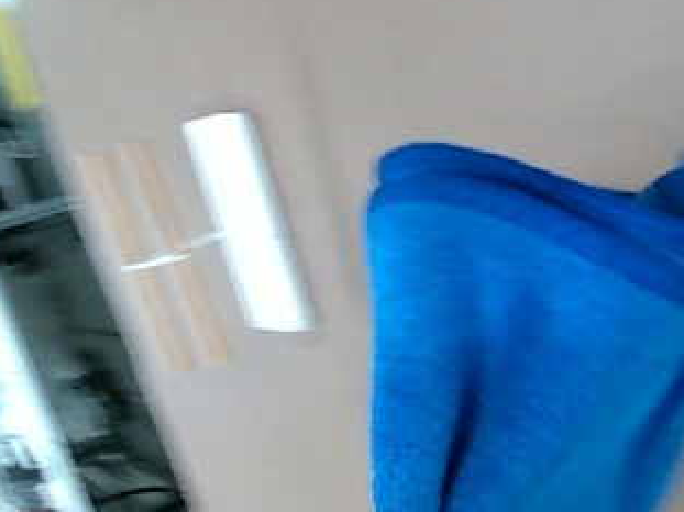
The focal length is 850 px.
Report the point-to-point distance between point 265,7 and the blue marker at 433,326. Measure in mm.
I can't answer that: there isn't a blue marker in the photo.

